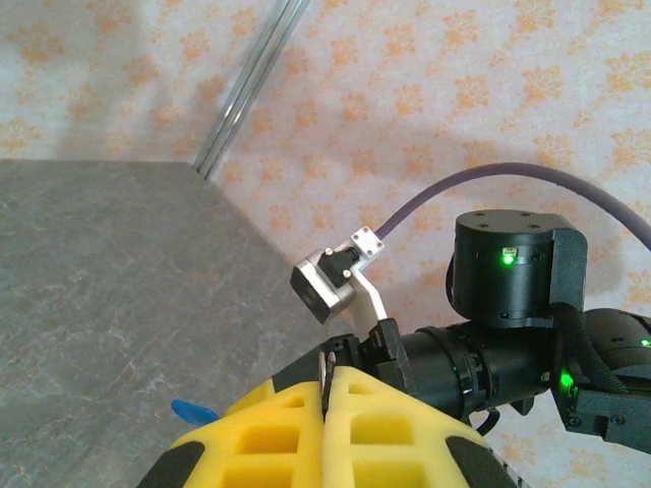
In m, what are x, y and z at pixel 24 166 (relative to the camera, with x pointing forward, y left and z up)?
(0.531, 0.396, 0.106)

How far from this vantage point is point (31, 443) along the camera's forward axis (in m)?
0.31

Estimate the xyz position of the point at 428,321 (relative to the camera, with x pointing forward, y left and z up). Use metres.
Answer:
(0.676, -0.183, -0.130)

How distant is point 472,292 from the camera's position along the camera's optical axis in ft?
0.77

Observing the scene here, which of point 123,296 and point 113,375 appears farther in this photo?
point 123,296

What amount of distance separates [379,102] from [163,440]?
56.0cm

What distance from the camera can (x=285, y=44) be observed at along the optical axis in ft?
2.34

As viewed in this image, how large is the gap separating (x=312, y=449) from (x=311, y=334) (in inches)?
22.13

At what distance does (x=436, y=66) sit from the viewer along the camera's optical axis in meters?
0.61

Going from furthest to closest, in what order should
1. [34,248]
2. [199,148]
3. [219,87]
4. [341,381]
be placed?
[199,148], [219,87], [34,248], [341,381]

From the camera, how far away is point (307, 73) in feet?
2.31

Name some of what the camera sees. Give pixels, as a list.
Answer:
- keyring [326,369]

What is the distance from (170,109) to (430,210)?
1.535ft

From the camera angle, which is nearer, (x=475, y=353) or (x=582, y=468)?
(x=475, y=353)

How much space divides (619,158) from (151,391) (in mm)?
632

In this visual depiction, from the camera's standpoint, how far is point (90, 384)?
0.37 m

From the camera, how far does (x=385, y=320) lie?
22.0 cm

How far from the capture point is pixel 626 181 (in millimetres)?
521
